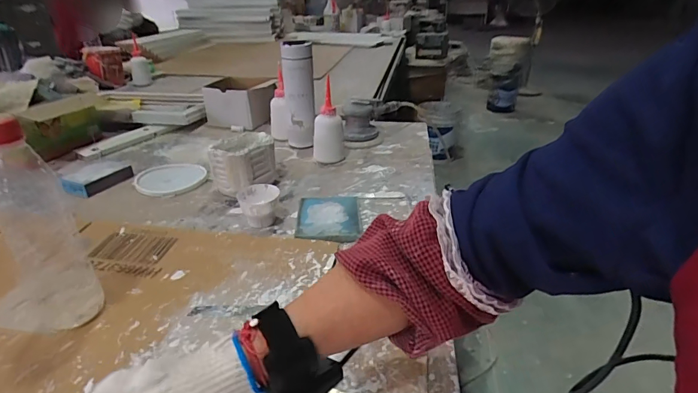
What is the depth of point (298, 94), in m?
0.850
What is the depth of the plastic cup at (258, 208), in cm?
63.6
